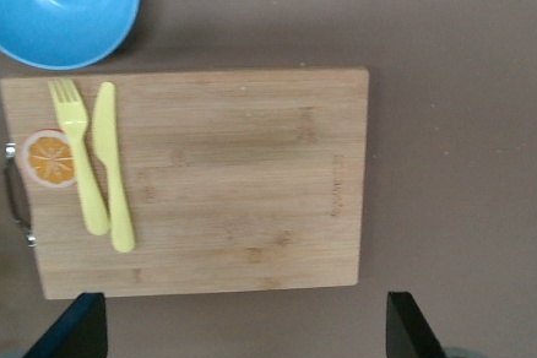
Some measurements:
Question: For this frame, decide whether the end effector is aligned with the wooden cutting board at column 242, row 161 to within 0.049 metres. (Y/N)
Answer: Y

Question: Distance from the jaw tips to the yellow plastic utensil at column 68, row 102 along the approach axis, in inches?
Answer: 10.3 inches from the fingertips.

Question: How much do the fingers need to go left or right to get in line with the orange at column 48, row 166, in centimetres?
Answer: Around 20.3 centimetres to the left.

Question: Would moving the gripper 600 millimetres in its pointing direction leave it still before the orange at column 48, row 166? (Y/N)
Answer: N

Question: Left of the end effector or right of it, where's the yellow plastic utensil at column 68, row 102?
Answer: Confirmed: left.

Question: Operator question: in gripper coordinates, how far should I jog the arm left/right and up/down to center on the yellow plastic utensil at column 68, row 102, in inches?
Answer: Go 6.9 inches to the left and 2.3 inches up.

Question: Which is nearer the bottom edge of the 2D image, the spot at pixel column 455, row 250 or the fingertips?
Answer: The fingertips are closer to the bottom edge than the spot at pixel column 455, row 250.

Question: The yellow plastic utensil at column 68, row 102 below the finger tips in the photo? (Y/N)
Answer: N.

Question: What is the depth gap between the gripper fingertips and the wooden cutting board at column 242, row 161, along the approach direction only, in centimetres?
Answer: 29.2 centimetres more.

